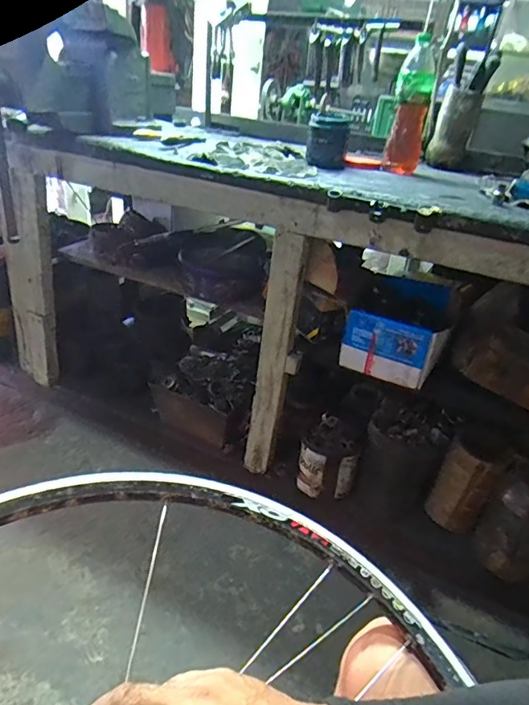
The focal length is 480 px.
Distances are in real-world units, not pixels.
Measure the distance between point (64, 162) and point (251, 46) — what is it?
3.365 feet

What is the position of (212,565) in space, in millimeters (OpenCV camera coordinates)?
(-120, 492, 1102)

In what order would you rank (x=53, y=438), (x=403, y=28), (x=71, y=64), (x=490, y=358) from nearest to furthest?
(x=490, y=358) → (x=71, y=64) → (x=403, y=28) → (x=53, y=438)

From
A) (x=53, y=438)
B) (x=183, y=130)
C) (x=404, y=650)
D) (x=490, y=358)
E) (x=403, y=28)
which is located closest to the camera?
(x=404, y=650)

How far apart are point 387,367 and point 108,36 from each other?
0.98 m

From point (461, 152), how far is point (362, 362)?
0.66m

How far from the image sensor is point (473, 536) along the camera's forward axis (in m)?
1.10

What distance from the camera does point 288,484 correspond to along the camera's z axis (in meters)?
1.27

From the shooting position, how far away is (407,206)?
0.84 metres

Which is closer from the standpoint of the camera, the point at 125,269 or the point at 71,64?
the point at 71,64

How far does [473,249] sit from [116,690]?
0.82 meters

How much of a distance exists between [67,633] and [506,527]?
94.2cm

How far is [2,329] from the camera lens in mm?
1508

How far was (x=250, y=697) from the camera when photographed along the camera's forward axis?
0.31m

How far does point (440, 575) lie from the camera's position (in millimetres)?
1146

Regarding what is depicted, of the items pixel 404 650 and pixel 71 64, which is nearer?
pixel 404 650

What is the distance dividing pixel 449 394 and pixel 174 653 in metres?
0.80

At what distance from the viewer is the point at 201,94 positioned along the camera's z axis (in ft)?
5.32

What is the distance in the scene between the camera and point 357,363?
1085 millimetres

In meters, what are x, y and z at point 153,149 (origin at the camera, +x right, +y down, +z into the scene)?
(-0.259, -0.472, 1.113)

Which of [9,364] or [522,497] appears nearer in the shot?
[522,497]

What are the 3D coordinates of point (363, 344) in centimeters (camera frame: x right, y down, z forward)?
(21.9, -1.7, 105.5)

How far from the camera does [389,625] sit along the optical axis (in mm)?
457
